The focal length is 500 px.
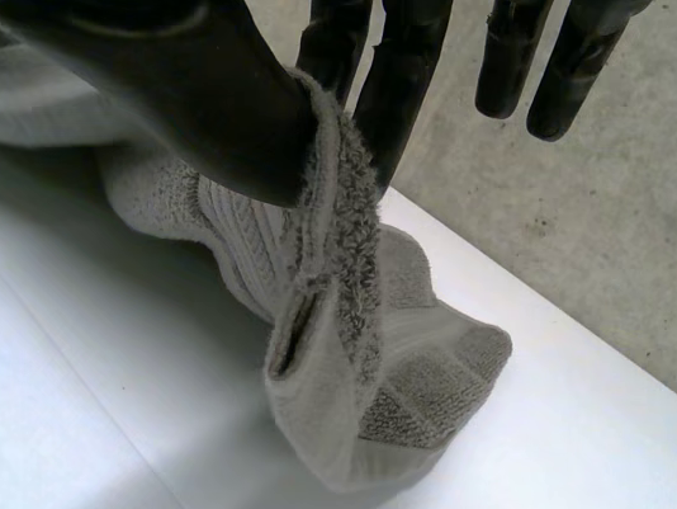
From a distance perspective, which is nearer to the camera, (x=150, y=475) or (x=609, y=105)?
(x=150, y=475)

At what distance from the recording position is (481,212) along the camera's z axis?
66.2 cm

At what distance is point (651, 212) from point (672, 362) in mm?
175

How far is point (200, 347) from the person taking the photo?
0.261 m

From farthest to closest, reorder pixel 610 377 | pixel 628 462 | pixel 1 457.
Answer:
1. pixel 610 377
2. pixel 628 462
3. pixel 1 457

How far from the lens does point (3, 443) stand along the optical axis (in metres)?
0.183

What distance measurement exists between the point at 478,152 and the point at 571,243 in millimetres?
164

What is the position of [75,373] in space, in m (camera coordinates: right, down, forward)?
(-0.113, 0.051, 0.218)

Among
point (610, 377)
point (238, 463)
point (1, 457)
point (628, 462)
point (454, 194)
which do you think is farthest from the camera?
point (454, 194)

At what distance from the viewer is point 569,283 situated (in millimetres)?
614

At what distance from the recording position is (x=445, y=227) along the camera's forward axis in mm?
682

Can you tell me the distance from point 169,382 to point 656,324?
56.0 centimetres

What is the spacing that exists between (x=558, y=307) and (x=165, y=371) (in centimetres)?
52.6

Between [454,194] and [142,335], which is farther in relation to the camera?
[454,194]

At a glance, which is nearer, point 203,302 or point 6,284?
point 6,284

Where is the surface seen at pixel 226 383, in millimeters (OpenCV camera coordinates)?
(-55, 64, 249)

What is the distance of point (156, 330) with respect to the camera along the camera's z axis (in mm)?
258

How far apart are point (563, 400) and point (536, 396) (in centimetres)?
3.6

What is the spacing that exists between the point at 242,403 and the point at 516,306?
1.324 ft

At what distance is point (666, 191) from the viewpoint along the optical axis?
545mm

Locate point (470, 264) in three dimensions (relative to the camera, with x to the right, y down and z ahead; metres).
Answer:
(0.162, 0.012, 0.607)

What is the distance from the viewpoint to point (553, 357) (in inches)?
19.39

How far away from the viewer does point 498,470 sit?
31.1cm
